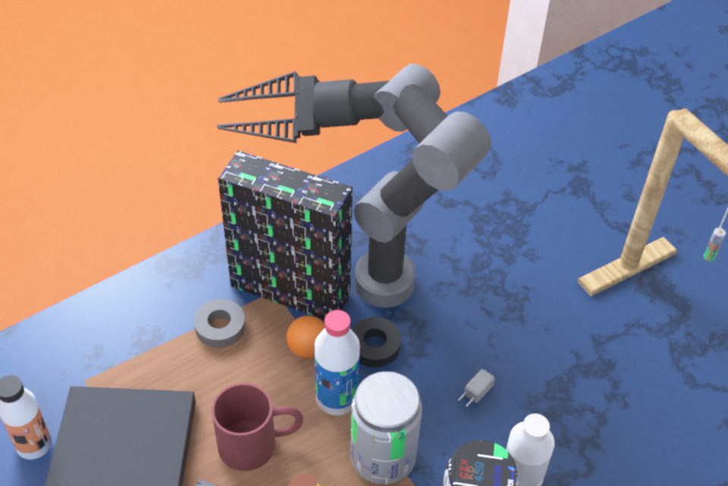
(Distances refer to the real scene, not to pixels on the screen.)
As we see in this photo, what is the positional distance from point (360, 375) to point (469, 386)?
0.146 metres

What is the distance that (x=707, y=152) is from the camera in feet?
4.105

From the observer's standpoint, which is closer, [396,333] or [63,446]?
[63,446]

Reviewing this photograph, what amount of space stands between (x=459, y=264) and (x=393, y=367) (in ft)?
0.672

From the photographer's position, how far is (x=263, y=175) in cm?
131.6

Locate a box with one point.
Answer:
(287, 234)

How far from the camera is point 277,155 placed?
2741 millimetres

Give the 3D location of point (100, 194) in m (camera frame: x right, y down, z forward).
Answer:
(-0.667, -0.124, 2.637)

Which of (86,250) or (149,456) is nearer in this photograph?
(149,456)

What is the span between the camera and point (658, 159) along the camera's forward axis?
1.338 m

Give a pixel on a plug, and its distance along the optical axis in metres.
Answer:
[478,386], 1.358 metres

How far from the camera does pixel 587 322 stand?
1.456 meters

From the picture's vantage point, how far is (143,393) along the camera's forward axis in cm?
133.1

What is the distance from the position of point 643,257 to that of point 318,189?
1.703 ft

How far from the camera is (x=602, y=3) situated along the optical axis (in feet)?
7.420

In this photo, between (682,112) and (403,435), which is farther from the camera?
(682,112)

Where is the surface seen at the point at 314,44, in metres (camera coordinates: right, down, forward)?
(-0.145, -0.578, 3.038)

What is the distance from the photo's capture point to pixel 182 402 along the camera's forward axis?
1.324 meters
